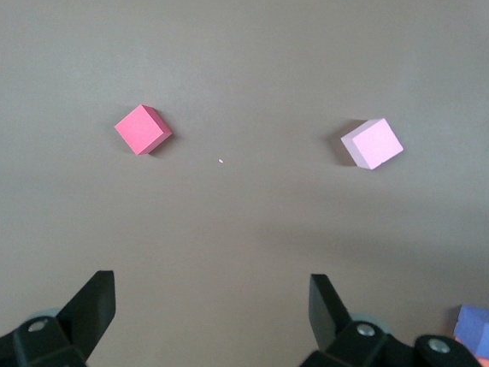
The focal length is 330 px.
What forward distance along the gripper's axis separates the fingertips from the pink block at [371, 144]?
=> 36.3 cm
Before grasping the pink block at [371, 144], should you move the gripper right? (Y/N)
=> Y
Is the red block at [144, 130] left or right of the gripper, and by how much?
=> left by 13.7 cm
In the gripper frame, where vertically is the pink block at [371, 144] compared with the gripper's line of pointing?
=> up by 6.4 cm
